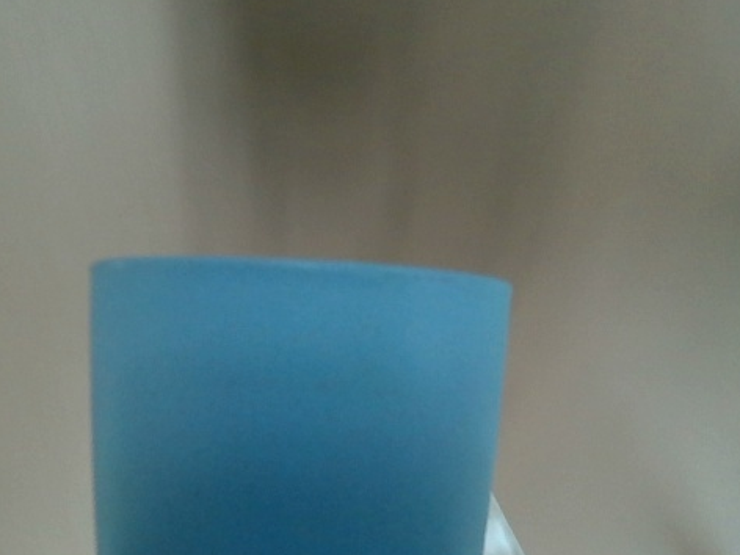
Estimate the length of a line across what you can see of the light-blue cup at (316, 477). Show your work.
True size: about 6.8 cm
Edges: (94, 477), (491, 477)
Size in the image = 491 - 94 = 397 px
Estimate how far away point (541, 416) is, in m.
0.55
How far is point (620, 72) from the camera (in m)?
0.39
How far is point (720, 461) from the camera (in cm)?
66.8
